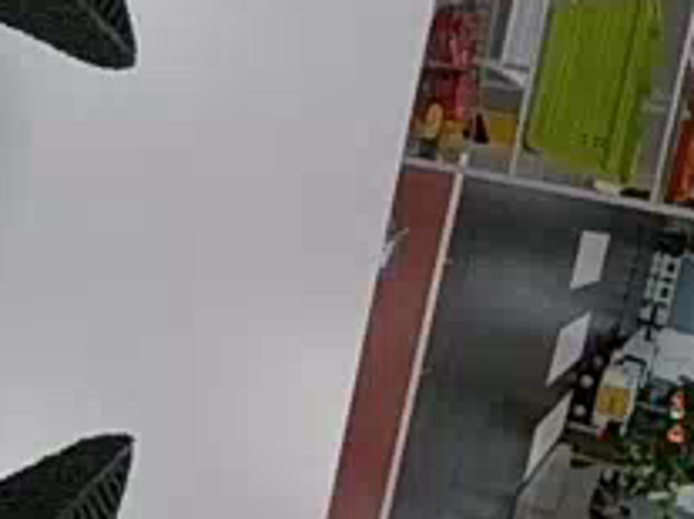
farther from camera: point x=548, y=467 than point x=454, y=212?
yes
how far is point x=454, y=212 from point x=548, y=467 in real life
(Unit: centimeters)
483 cm
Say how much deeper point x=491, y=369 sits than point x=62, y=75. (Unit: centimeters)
416 cm
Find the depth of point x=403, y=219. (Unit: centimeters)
285 cm
